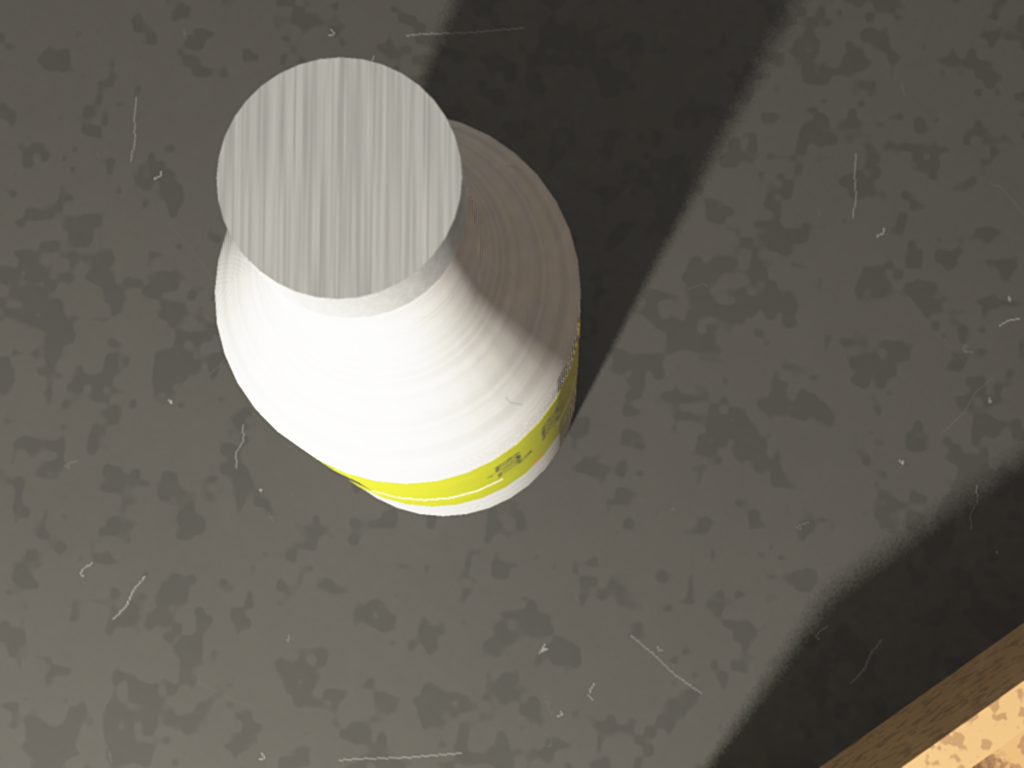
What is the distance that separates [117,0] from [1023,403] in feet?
0.74

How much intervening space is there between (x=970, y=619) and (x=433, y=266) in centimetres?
25.2

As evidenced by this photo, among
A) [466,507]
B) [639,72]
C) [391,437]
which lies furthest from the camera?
[639,72]

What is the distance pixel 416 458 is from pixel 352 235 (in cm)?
9.0

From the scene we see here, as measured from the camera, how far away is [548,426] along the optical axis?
41.1cm

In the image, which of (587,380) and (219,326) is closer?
(219,326)

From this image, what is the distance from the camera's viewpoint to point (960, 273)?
19.64 inches

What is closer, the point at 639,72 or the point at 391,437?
the point at 391,437

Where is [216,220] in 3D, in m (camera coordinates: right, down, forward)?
(-0.068, -0.037, 0.504)

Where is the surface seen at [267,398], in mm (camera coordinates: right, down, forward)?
(-39, 2, 353)

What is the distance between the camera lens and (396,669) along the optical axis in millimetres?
492

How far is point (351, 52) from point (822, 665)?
175 millimetres

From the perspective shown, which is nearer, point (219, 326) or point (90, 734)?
point (219, 326)

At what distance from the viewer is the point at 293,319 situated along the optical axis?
31.7cm

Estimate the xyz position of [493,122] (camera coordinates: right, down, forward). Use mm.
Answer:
(-4, -60, 505)

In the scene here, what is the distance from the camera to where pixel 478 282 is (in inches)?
12.56

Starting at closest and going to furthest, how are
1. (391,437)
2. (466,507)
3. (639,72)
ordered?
(391,437), (466,507), (639,72)

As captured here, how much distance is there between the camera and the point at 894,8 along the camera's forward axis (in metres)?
0.51

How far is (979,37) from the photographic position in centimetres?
50.5

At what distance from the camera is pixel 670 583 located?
19.41 inches

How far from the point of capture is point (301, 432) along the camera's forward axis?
0.35m

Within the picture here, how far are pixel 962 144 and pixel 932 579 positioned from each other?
0.10m

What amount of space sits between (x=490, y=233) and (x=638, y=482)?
17.9 centimetres
